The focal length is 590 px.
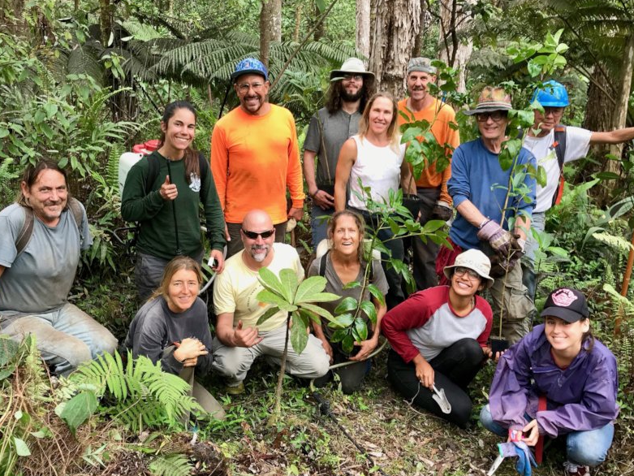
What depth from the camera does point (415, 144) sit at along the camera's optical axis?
4.44 m

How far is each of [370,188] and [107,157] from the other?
3120 millimetres

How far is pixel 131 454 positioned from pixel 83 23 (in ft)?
15.7

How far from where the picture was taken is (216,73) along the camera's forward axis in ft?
24.5

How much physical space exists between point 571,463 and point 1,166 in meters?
5.04

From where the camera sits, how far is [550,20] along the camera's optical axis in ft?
26.5

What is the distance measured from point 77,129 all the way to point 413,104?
3.21m

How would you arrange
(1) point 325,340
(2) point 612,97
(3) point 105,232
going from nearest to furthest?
(1) point 325,340
(3) point 105,232
(2) point 612,97

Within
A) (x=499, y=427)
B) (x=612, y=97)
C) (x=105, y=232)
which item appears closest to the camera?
(x=499, y=427)

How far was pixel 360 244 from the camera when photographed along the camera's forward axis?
442 cm

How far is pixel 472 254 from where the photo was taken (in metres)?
4.05

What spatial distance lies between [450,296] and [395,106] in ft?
5.11

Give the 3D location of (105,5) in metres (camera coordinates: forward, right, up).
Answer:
(6.66, -2.41, 2.66)

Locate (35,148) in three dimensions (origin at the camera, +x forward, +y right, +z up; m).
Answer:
(5.37, -2.60, 0.83)

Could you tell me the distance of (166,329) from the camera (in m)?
3.98

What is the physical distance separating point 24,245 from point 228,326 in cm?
148

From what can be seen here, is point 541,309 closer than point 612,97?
Yes

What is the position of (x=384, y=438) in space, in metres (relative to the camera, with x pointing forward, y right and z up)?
(4.09, 0.47, -1.39)

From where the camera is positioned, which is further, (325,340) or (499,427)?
(325,340)

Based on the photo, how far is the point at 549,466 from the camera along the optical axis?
3846 millimetres

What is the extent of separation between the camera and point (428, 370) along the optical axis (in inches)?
169

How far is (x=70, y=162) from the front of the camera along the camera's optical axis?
17.6 ft

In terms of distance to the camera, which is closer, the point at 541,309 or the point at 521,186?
the point at 521,186
